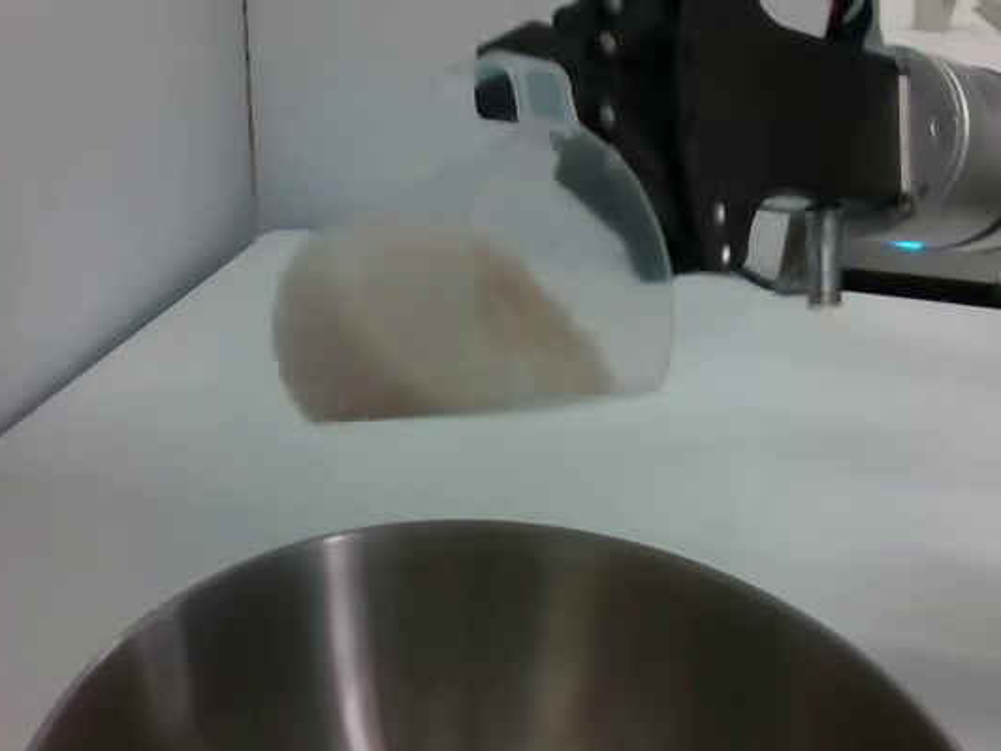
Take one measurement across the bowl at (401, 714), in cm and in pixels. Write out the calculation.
Real size ≈ 20.8 cm
Opposite edges: (53, 712), (921, 712)
Size in the image = 921 - 53 = 868 px
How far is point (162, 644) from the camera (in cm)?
30.1
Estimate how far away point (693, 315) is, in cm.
72.9
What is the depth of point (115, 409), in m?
0.614
